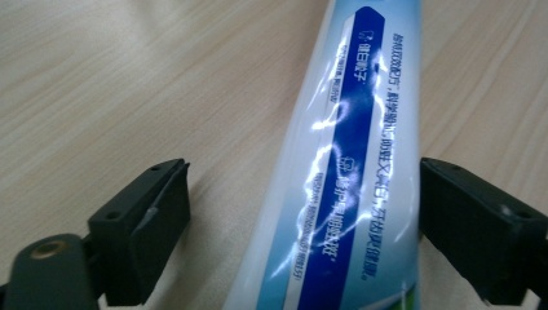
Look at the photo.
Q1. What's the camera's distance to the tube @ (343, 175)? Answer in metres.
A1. 0.085 m.

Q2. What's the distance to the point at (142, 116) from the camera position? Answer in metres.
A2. 0.123 m.

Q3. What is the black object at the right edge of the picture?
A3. A gripper finger.

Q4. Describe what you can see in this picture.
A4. A shiny light blue and white tube with a dark blue stripe and Chinese writing lies on a pale wood-grain surface. Two black gripper fingers reach in from the left and right sides. The one on the right is right beside the tube, while there is a gap on the left.

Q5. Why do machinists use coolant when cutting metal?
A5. It carries away heat and reduces friction, which helps the cutting tool last longer.

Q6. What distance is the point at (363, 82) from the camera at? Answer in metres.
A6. 0.095 m.

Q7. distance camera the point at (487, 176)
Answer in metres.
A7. 0.112 m.

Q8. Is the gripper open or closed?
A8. It's open.

